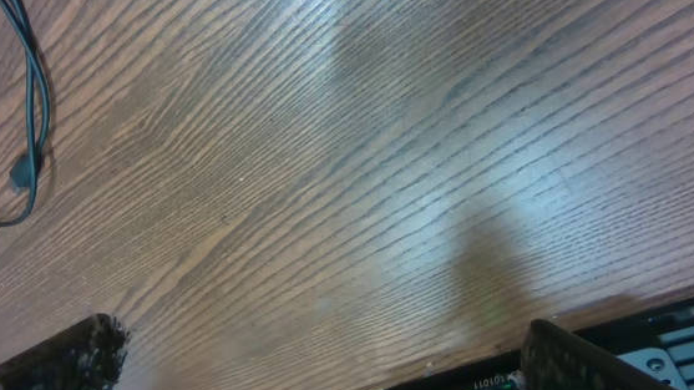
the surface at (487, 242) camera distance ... 26.8 centimetres
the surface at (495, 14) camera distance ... 19.9 centimetres
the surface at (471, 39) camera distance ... 20.6 centimetres
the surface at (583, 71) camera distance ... 20.8 centimetres
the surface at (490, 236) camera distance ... 26.5 centimetres
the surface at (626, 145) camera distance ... 22.3 centimetres
